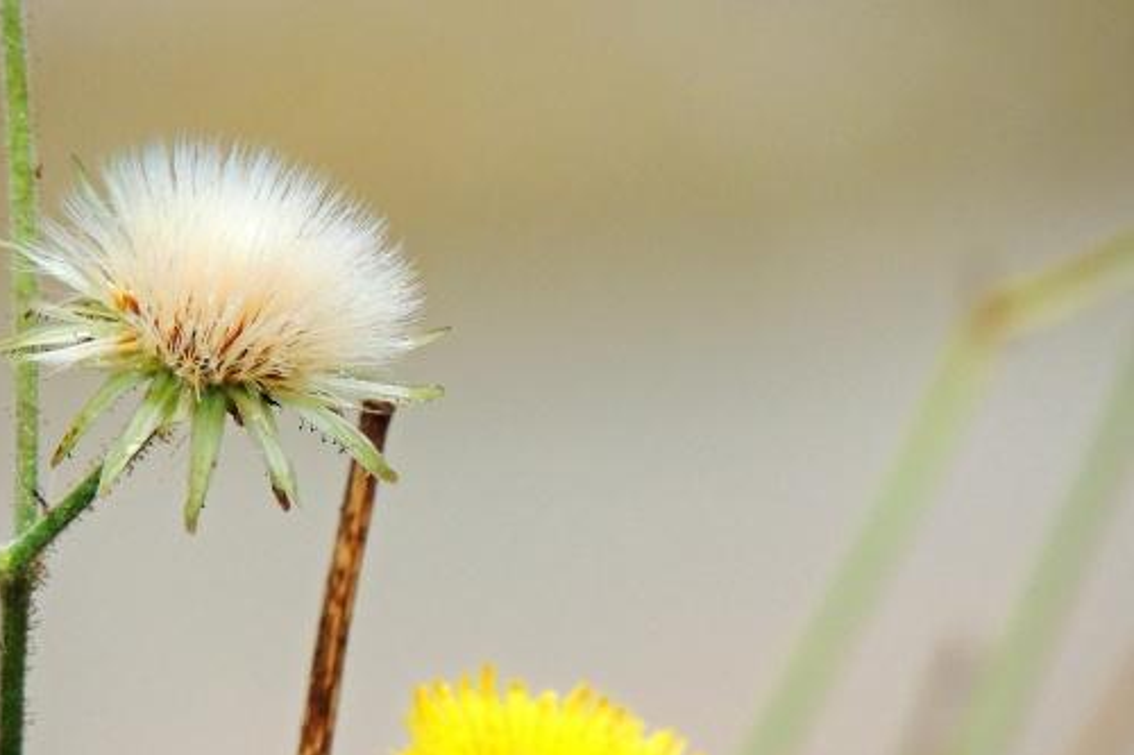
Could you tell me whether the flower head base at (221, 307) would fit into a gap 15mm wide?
No
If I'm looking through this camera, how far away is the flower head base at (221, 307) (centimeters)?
I'd say 14.3cm.
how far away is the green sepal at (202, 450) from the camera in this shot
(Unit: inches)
Looks like 5.5in.
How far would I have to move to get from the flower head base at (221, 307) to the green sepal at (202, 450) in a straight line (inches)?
0.4in or so.
